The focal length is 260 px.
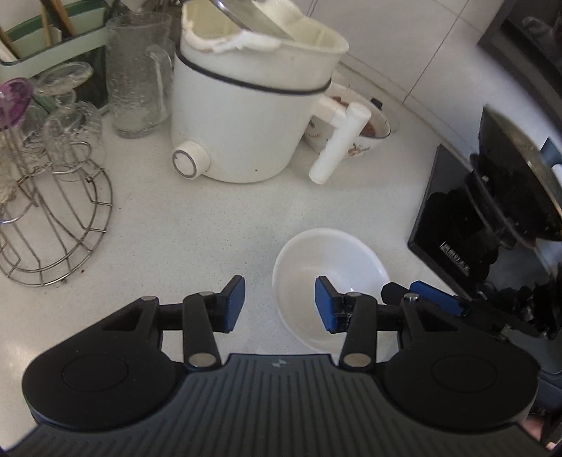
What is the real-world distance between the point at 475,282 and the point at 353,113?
33.7 centimetres

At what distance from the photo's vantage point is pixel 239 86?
193 millimetres

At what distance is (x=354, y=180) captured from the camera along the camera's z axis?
0.38 meters

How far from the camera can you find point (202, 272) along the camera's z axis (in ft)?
0.77

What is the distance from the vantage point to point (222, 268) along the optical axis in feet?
0.80

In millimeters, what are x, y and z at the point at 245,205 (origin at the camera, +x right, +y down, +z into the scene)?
(-39, -19, 292)

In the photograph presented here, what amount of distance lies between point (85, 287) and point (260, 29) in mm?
265

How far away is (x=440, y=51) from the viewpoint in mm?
512

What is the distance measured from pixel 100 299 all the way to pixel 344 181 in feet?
1.10

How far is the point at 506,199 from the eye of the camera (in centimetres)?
32.9

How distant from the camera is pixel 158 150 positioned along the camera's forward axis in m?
0.30

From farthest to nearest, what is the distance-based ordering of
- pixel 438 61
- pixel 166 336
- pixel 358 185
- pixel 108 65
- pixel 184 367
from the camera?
1. pixel 438 61
2. pixel 358 185
3. pixel 108 65
4. pixel 166 336
5. pixel 184 367

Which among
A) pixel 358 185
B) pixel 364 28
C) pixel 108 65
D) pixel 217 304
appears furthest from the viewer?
pixel 364 28

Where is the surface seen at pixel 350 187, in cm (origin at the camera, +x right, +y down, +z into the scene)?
(10.1, -4.9, 36.8)

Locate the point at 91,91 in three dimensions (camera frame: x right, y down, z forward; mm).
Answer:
(-249, -172, 248)

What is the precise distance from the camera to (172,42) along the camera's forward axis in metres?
0.22

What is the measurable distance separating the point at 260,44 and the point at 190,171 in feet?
0.49

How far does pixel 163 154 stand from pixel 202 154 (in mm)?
80

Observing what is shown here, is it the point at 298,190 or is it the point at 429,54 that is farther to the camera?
the point at 429,54

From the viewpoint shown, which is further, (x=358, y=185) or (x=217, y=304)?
(x=358, y=185)

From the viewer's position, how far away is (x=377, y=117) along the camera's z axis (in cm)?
39.2

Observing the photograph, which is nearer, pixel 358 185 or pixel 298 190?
pixel 298 190

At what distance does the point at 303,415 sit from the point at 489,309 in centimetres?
22.4
